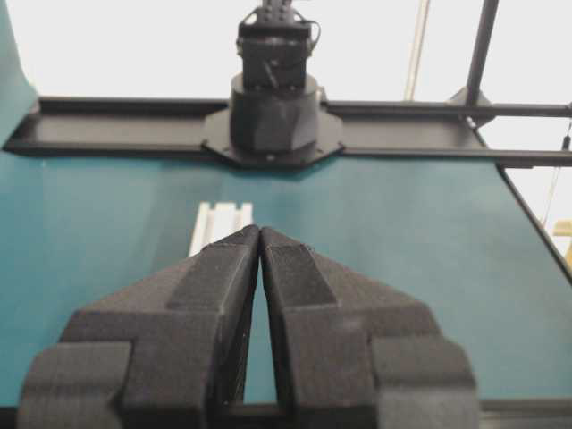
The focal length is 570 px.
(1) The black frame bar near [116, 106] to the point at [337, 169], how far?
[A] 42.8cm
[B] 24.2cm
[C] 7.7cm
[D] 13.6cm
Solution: A
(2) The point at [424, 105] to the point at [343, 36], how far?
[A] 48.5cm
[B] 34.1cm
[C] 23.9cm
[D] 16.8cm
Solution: C
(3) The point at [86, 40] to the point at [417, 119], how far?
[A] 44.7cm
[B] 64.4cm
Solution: B
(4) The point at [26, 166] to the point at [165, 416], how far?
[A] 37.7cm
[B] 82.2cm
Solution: B
